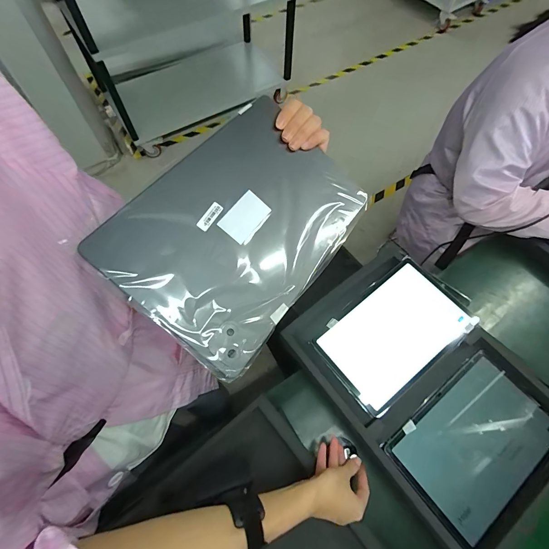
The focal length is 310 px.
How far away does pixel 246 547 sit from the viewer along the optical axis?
309mm

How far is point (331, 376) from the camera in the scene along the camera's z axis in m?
0.535

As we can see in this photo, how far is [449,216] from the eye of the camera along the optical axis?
2.941 ft

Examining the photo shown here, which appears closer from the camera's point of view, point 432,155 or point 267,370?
point 432,155

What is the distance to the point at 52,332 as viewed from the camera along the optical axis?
21.4cm

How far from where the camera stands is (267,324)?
282 millimetres

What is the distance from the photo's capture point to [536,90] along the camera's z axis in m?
0.570

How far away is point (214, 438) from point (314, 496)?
193 millimetres

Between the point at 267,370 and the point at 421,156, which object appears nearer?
the point at 267,370

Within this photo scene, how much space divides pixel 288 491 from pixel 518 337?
1.906 feet

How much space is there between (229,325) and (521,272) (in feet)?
2.356

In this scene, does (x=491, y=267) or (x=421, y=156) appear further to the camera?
(x=421, y=156)

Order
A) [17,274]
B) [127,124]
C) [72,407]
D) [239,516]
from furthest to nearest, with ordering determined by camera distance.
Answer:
[127,124] > [239,516] > [72,407] > [17,274]

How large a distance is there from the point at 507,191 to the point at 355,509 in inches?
26.07

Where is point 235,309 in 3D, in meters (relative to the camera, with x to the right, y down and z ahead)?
(-0.035, 0.031, 0.275)

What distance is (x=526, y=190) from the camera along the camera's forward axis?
0.682 metres

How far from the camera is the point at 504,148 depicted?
24.38 inches

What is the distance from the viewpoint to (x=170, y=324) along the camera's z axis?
0.256 meters

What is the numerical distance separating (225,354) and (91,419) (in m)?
0.151

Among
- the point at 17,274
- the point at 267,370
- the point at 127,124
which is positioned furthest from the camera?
the point at 127,124

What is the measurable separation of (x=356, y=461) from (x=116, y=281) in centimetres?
43.8

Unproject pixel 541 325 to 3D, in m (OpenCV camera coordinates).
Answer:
(0.563, 0.107, 0.646)

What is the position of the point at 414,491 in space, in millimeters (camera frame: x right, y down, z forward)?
(203, 315, 446)
